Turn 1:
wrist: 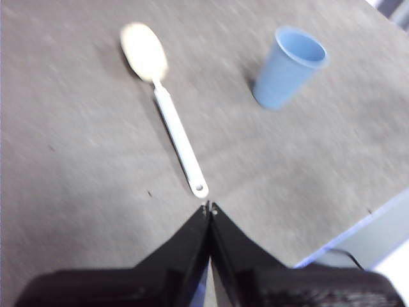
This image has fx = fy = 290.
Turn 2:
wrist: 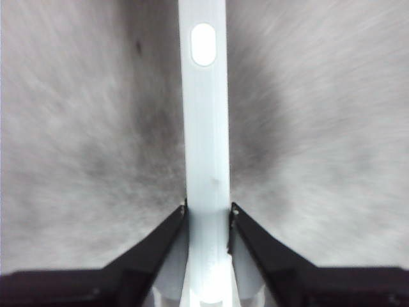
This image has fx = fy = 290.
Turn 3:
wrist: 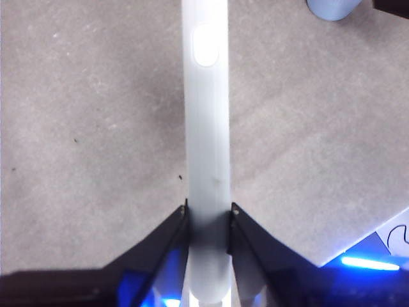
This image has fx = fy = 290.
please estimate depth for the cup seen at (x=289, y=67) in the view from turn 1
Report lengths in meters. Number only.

0.432

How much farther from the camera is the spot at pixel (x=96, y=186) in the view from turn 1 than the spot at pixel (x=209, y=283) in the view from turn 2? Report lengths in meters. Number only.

0.204

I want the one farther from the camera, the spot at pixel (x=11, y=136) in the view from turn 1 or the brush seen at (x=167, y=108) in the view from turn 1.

brush seen at (x=167, y=108) in the view from turn 1

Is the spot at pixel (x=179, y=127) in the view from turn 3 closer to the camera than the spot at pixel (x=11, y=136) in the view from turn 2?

No.

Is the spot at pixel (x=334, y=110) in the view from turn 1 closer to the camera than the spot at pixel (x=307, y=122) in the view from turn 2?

No.

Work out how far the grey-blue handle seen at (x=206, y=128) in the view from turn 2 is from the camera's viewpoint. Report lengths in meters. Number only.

0.112

